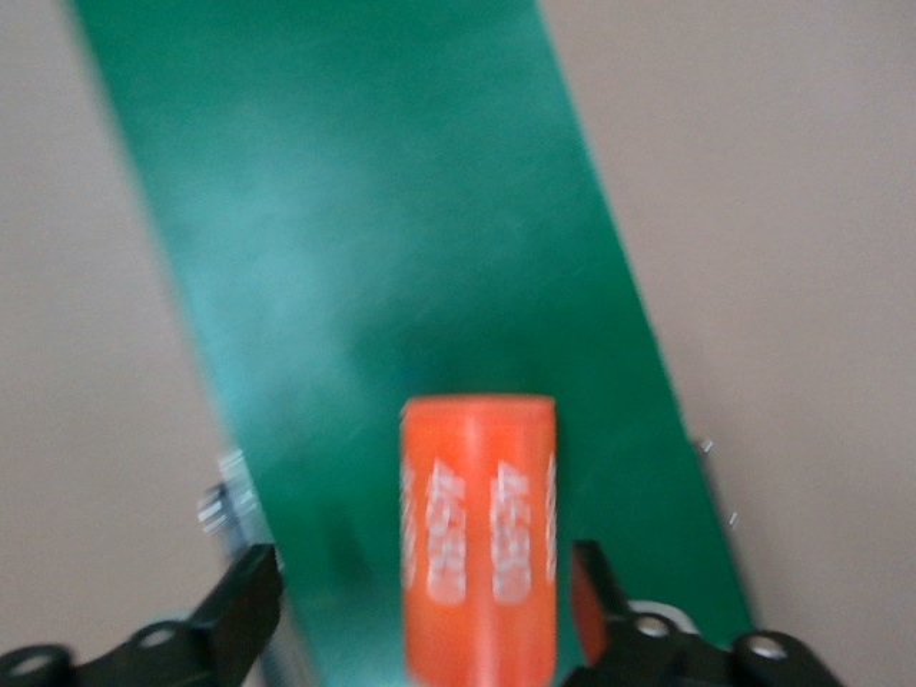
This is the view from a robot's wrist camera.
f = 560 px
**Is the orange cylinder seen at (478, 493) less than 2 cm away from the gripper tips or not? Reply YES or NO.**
NO

